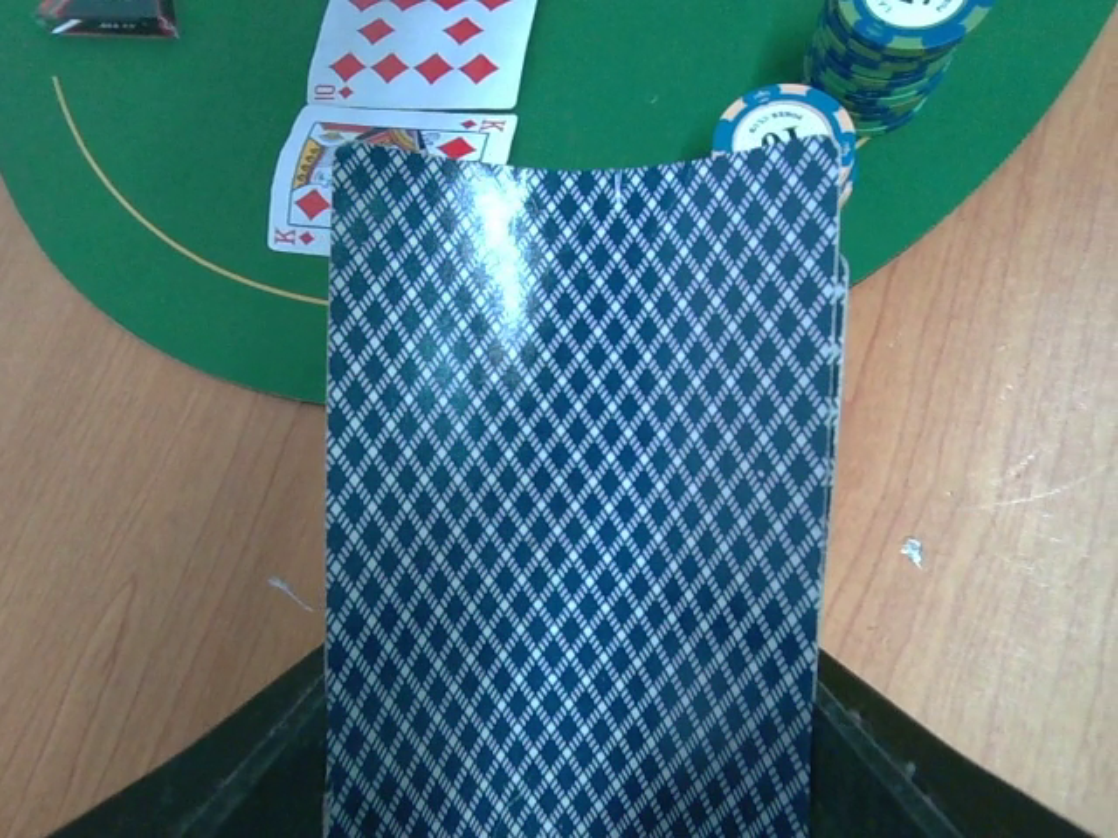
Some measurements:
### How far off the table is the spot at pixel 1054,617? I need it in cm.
The spot at pixel 1054,617 is 0.0 centimetres above the table.

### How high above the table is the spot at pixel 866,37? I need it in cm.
The spot at pixel 866,37 is 4.0 centimetres above the table.

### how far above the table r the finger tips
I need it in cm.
The fingertips are 10.7 centimetres off the table.

